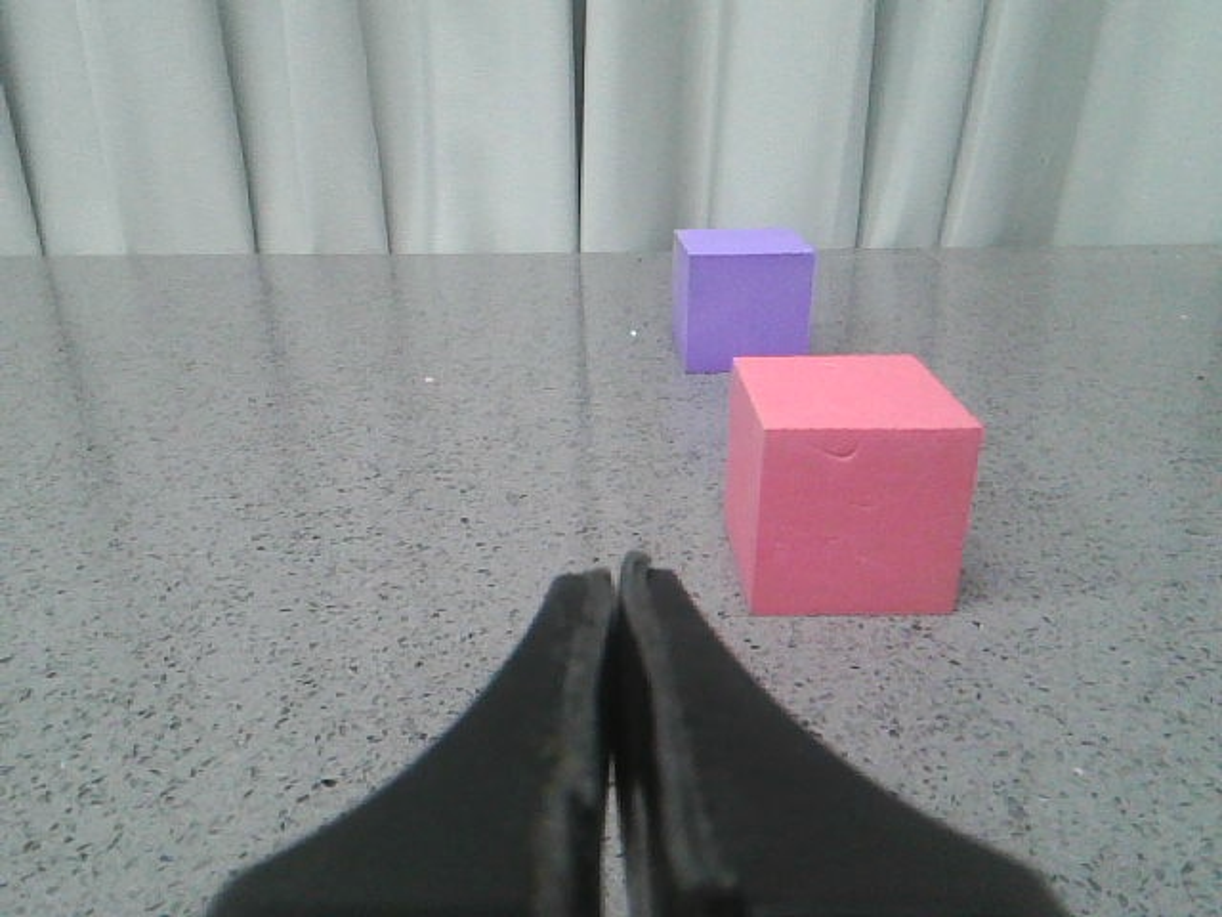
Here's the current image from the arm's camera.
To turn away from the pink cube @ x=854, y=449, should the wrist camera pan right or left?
left
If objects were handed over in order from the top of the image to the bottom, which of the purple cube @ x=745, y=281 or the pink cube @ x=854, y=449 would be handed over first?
the purple cube
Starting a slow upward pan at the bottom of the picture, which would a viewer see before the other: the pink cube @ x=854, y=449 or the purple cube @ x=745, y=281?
the pink cube
